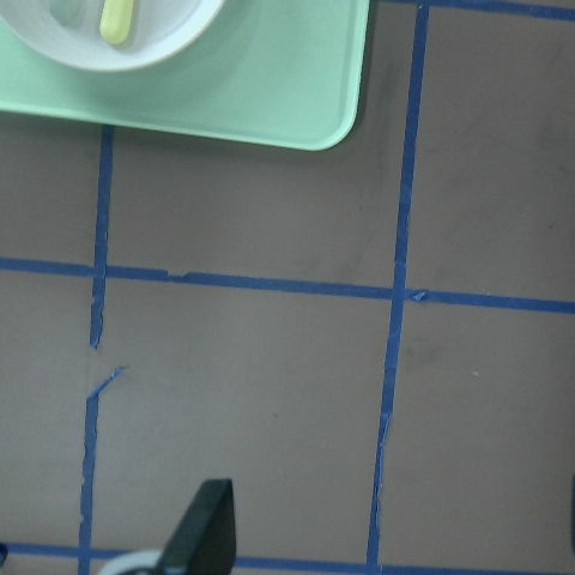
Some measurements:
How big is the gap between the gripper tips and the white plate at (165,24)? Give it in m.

about 0.41 m

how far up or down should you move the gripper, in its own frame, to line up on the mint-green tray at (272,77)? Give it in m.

up by 0.20 m

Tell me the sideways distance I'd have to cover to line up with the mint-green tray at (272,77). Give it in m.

left by 0.08 m

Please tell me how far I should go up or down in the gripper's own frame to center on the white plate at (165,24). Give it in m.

up by 0.24 m

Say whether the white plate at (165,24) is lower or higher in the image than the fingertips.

higher

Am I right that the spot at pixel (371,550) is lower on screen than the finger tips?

yes

